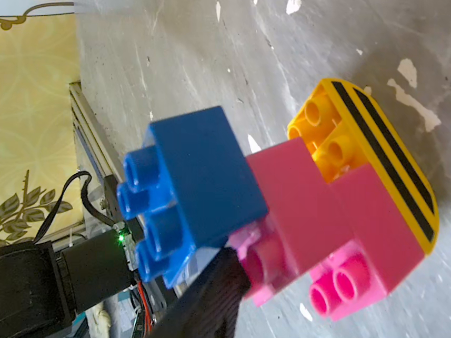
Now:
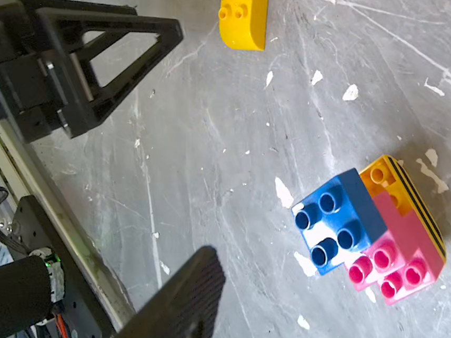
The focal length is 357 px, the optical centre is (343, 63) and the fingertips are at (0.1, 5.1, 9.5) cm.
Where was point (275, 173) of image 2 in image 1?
[247, 130]
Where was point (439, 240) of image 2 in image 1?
[425, 213]
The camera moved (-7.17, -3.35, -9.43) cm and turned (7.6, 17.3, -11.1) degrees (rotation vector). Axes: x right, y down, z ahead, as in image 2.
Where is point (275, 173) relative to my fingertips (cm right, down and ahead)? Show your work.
In image 1: (247, 130)
Lens distortion: small
Corrected for the turn = (247, 130) rotated by (-7.6, -17.3, 11.1) degrees = (92, 159)
Parallax in x = 92 - 275 = -183 px
Pixels from centre = 92 - 343 = -251 px
Depth = (focal length × move right - pixels from centre × move ahead) / parallax = (357 × (-7.17) - (-251) × (-9.43)) / (-183) = (-2559.69 - 2366.93) / (-183) = -4926.62 / (-183) = 26.9 cm
Right of the camera ≈ -5.2 cm
Down from the camera ≈ 7.8 cm
Offset = (right, down, depth) - fingertips = (-5.2, 7.8, 26.9) - (0.1, 5.1, 9.5) = (-5.3, 2.7, 17.4) cm
Is that point where the fingertips would close? no
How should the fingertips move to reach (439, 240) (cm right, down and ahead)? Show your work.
In image 1: (425, 213)
Lens distortion: small
Corrected for the turn = (425, 213) rotated by (-7.6, -17.3, 11.1) degrees = (281, 274)
Parallax in x = 281 - 439 = -158 px
Pixels from centre = 281 - 343 = -62 px
Depth = (focal length × move right - pixels from centre × move ahead) / parallax = (357 × (-7.17) - (-62) × (-9.43)) / (-158) = (-2559.69 - 584.66) / (-158) = -3144.35 / (-158) = 19.9 cm
Right of the camera ≈ 5.3 cm
Down from the camera ≈ 9.2 cm
Offset = (right, down, depth) - fingertips = (5.3, 9.2, 19.9) - (0.1, 5.1, 9.5) = (5.2, 4.1, 10.4) cm
Is that point where the fingertips would close? no
